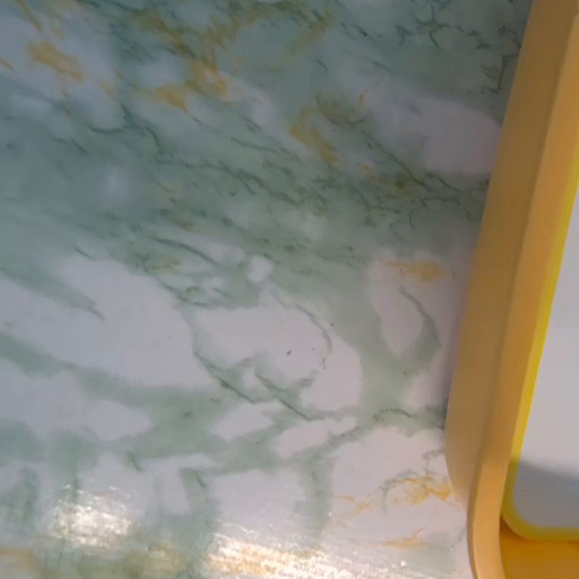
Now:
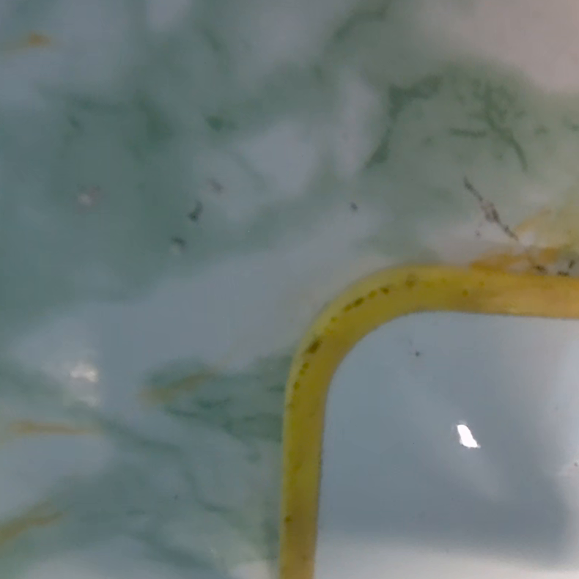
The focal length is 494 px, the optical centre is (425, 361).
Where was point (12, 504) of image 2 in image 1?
out of view
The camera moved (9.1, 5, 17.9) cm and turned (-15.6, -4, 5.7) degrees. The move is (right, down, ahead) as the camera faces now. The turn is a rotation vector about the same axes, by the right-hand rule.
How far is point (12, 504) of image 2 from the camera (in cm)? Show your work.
In image 1: out of view, so can't triangulate
Estimated depth ~ 7.0 cm
